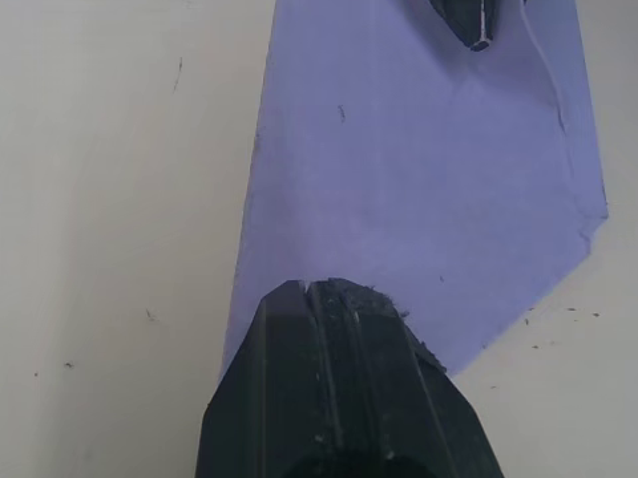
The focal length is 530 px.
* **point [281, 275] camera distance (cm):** 11
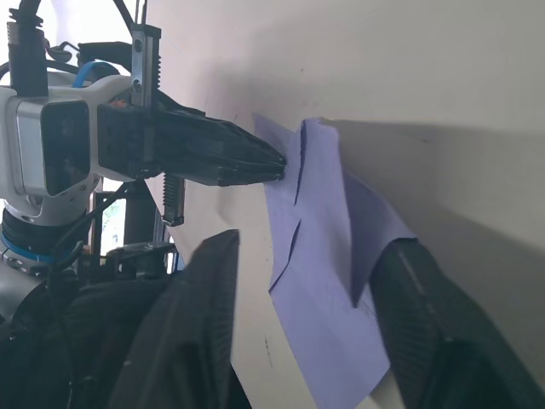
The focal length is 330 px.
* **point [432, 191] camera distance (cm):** 10
